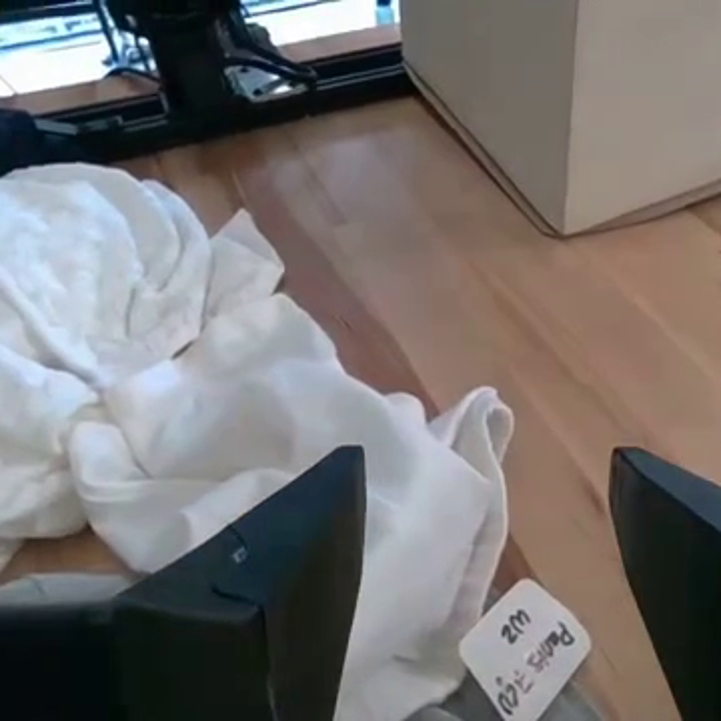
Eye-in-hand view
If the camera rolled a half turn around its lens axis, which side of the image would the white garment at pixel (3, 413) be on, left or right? right
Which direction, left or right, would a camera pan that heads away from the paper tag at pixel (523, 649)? left
